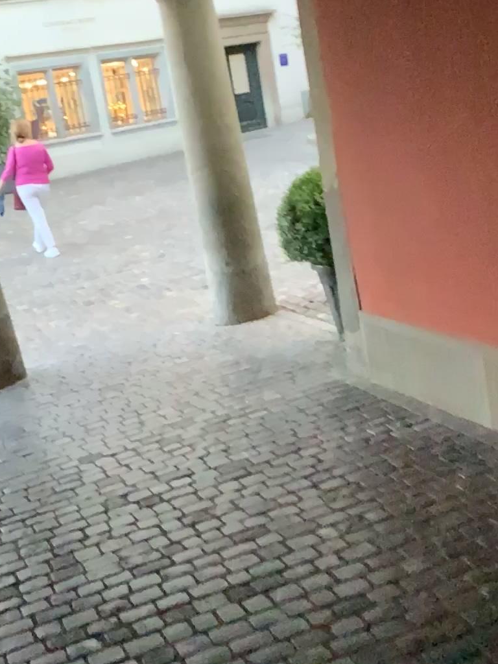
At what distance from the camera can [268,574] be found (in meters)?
3.09

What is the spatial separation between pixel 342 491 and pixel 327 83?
191cm

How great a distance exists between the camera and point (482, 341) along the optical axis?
3.93m

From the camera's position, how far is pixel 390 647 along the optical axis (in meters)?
2.58

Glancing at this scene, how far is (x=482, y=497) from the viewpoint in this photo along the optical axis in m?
3.38

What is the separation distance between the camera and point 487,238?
3730 mm

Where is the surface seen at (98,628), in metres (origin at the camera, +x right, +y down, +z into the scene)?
(-0.43, 0.84, 2.93)

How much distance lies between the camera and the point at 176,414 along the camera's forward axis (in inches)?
193

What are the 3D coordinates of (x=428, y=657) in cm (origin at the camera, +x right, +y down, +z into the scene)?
(44, 79, 251)

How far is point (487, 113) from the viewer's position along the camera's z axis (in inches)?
139

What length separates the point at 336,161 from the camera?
4670 mm

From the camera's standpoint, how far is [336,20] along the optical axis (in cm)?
434

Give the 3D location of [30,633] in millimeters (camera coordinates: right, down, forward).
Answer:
(-630, 868, 2974)
